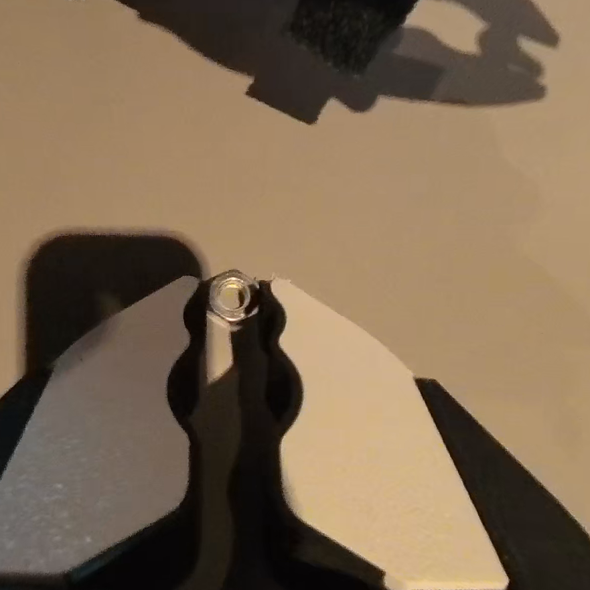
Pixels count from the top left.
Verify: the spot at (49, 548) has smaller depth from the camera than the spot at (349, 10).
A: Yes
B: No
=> A: Yes
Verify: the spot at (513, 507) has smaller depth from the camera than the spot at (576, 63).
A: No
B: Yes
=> B: Yes
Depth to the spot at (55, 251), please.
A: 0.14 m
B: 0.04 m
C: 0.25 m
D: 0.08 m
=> A: 0.14 m
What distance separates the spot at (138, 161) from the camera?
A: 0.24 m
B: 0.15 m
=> B: 0.15 m
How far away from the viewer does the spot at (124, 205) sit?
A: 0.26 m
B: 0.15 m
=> B: 0.15 m
